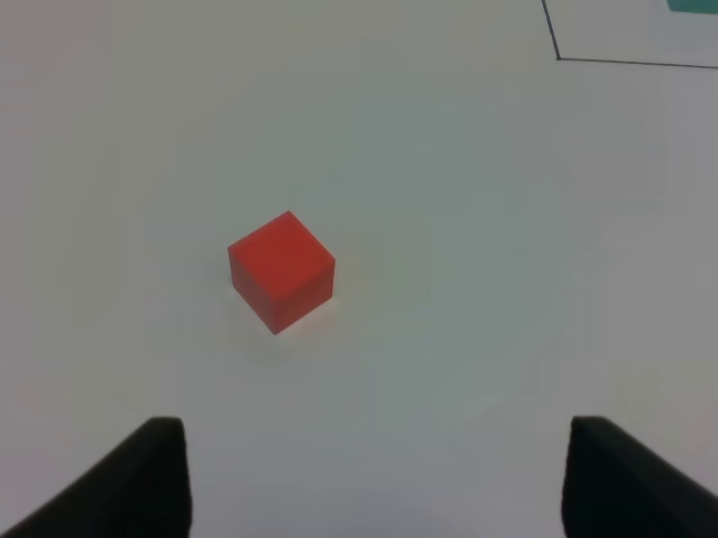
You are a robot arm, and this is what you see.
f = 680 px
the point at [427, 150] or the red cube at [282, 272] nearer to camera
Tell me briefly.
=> That's the red cube at [282, 272].
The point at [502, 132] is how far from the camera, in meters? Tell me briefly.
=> That's 0.445 m.
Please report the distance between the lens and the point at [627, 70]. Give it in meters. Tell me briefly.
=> It's 0.487 m away.
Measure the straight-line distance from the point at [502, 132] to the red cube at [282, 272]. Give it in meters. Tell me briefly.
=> My estimate is 0.195 m.
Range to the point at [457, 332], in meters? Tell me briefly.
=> Depth: 0.362 m.
